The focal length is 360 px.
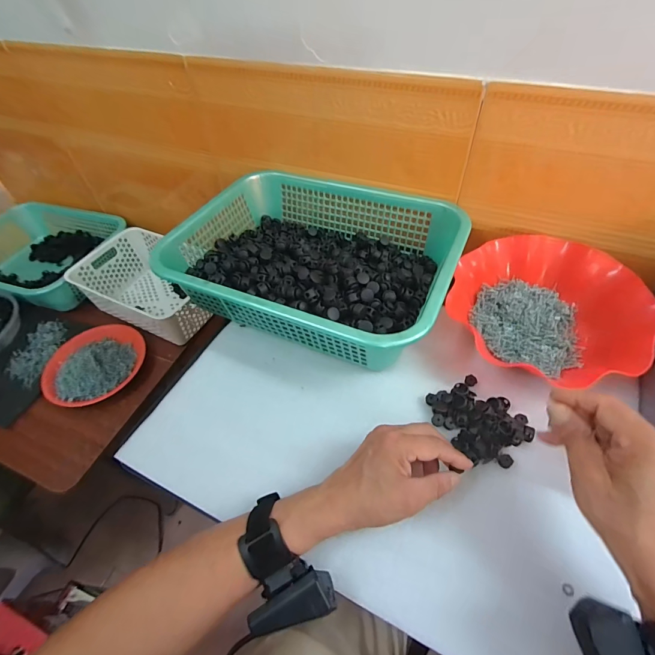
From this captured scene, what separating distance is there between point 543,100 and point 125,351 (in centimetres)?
83.7

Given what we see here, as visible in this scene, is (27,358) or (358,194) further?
(27,358)

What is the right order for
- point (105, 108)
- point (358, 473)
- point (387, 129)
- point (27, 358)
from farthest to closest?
point (105, 108) > point (27, 358) > point (387, 129) > point (358, 473)

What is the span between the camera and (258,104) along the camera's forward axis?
0.581 metres

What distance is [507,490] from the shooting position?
1.219 ft

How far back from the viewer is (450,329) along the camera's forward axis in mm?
512

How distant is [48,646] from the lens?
0.269 meters

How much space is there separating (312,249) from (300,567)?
39.6 cm

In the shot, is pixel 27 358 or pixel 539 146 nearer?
pixel 539 146

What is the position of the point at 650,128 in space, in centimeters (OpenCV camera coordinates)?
(35.1, -21.7, 39.4)

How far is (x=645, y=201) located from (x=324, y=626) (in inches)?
24.71

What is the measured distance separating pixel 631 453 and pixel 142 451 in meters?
0.470

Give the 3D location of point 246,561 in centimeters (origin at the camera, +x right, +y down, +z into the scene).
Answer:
(-6.8, 19.6, 30.4)

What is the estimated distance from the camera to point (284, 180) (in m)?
0.634

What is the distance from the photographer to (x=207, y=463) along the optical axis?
1.404 ft

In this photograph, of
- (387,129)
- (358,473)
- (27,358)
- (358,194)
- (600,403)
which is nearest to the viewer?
(600,403)

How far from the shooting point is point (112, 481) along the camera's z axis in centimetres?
105.2

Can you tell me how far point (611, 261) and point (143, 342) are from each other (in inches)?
33.62

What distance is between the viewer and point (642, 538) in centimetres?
24.3

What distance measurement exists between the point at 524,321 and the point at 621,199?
0.622 ft

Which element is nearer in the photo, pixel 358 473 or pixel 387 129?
pixel 358 473

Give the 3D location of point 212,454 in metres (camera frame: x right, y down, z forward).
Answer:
(-0.138, 0.152, 0.435)

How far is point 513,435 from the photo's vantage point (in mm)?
380
